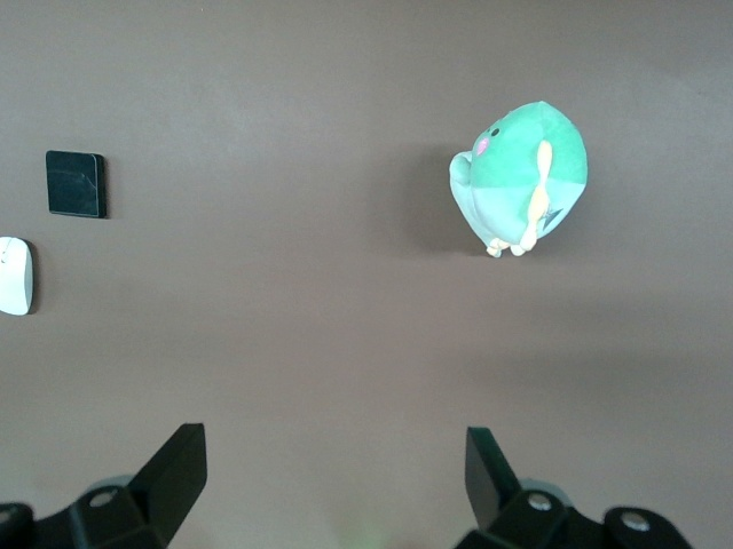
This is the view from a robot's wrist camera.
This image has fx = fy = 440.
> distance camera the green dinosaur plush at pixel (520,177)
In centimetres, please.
38.2 cm
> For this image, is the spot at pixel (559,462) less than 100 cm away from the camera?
yep
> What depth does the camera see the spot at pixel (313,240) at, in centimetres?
59.0 cm
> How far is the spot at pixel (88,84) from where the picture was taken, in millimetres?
576 mm
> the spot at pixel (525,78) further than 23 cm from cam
yep
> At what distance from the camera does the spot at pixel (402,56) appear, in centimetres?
53.6 cm
